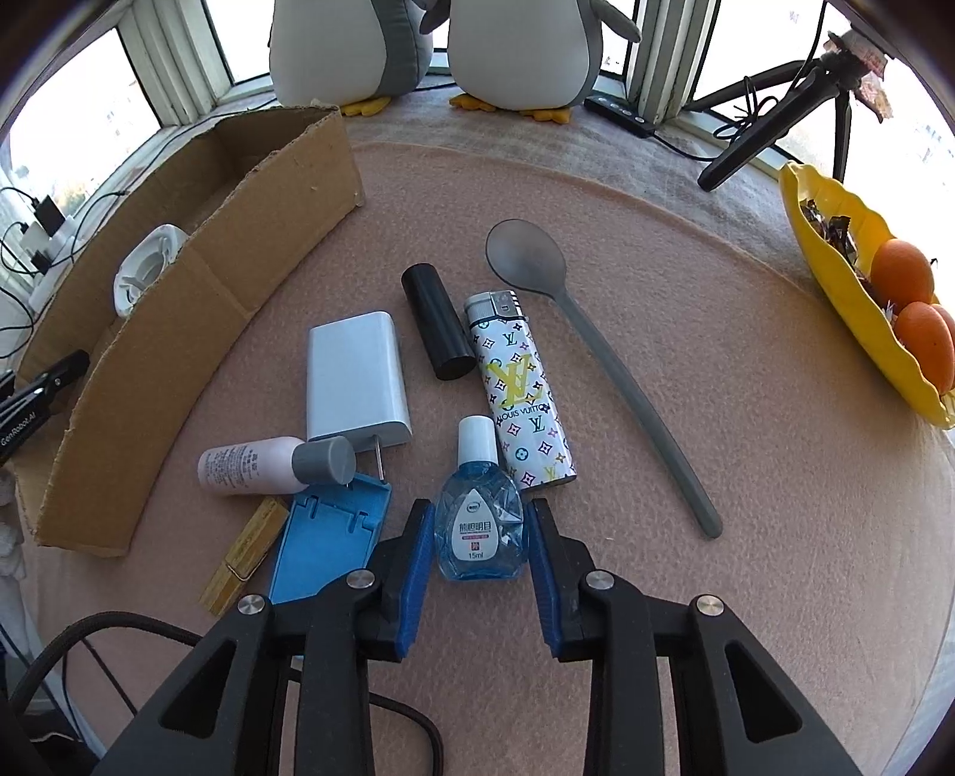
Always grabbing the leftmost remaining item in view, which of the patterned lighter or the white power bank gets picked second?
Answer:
the patterned lighter
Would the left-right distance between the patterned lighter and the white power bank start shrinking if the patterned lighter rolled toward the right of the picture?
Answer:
no
